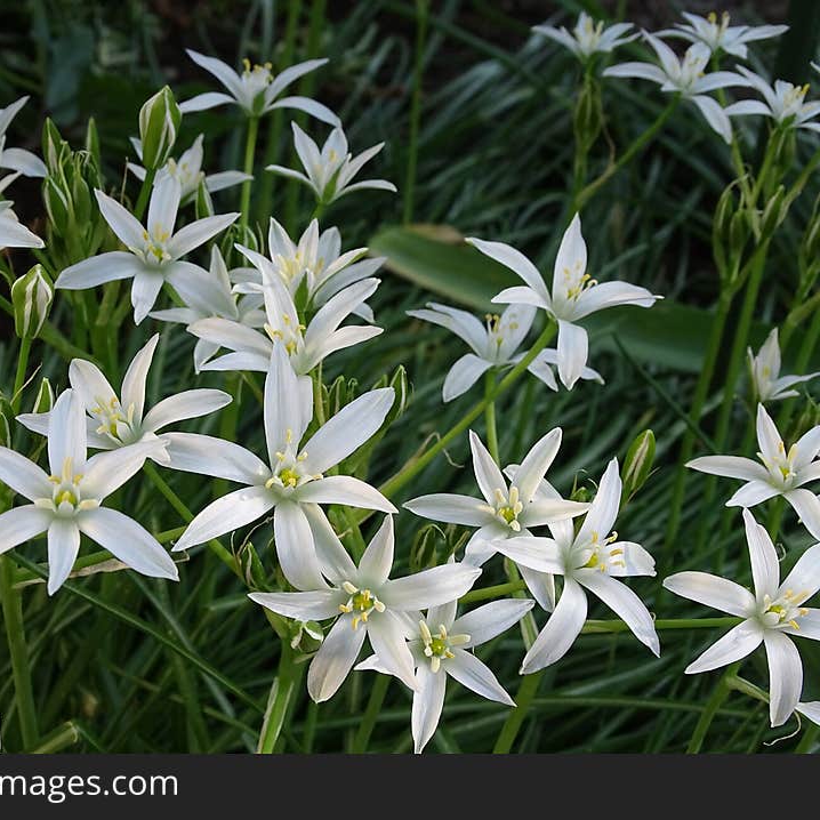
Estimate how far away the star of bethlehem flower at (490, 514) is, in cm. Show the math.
Edges: (419, 496), (552, 610)
Physical size ≈ 3.2 cm
Size in the image = √((552 − 419)² + (610 − 496)²) = 175 px
Focal length ≈ 2720 px
Depth = focal length × physical size ÷ size in the image = 2720 × 3.2 ÷ 175 = 49.7 cm
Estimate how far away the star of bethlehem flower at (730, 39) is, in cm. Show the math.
Edges: (656, 34), (788, 27)
Physical size ≈ 3.1 cm
Size in the image = √((788 − 656)² + (34 − 27)²) = 132 px
Depth = focal length × physical size ÷ size in the image = 2720 × 3.1 ÷ 132 = 63.9 cm
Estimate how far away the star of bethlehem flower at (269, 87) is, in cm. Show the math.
Edges: (178, 106), (339, 118)
Physical size ≈ 3.6 cm
Size in the image = √((339 − 178)² + (118 − 106)²) = 161 px
Depth = focal length × physical size ÷ size in the image = 2720 × 3.6 ÷ 161 = 60.8 cm
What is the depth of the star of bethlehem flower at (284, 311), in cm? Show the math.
Edges: (191, 324), (382, 332)
Physical size ≈ 3.5 cm
Size in the image = √((382 − 191)² + (332 − 324)²) = 191 px
Depth = focal length × physical size ÷ size in the image = 2720 × 3.5 ÷ 191 = 49.8 cm
